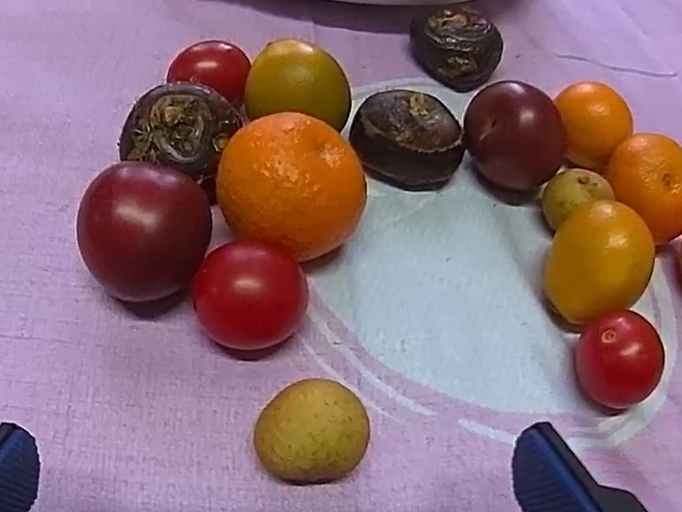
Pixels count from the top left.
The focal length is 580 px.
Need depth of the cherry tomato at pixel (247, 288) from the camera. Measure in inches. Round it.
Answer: 6 inches
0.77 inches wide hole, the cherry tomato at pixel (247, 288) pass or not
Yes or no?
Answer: no
